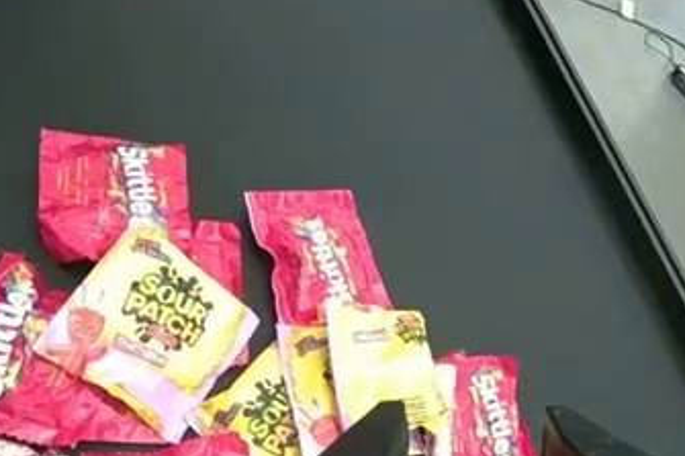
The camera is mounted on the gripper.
(1) Would you need to add to the red packet located at x=113, y=180's x-coordinate to reach the centre's x?
Solution: yes
(2) If the gripper moved left, as seen from its wrist camera, would that carry it toward the yellow packet located at x=150, y=332?
Solution: yes
